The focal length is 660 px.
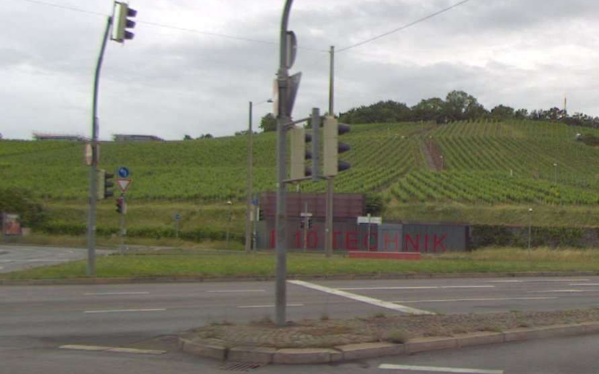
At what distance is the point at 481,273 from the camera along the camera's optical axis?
23688mm

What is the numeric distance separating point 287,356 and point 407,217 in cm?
5205

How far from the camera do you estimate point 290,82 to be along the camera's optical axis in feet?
35.7

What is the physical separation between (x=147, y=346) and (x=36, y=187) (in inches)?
3201

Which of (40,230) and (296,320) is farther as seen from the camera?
(40,230)

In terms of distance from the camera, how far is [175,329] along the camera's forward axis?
10093 mm

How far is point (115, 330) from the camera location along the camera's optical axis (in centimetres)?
1051

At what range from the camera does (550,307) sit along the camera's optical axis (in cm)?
1217

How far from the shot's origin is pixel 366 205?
221 ft

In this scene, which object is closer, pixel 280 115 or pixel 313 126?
pixel 313 126

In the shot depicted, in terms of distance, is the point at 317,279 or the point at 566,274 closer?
the point at 317,279

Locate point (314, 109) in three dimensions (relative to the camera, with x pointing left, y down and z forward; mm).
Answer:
(-246, -1079, 9829)

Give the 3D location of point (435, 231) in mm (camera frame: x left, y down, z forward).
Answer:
(-12280, 3808, 59045)

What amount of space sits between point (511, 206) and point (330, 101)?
109ft

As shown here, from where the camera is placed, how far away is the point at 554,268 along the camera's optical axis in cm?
2479

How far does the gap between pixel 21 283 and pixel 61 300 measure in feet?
14.5

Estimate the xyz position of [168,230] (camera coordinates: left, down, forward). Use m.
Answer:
(12.20, 4.12, 67.23)

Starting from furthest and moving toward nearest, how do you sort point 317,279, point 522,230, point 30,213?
point 30,213 > point 522,230 > point 317,279

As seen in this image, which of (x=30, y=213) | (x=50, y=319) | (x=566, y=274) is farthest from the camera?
(x=30, y=213)

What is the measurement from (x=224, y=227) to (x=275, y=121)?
55.5 m

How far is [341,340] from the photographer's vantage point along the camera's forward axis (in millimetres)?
8841

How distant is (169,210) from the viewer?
7155 centimetres

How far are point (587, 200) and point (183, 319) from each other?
201 feet
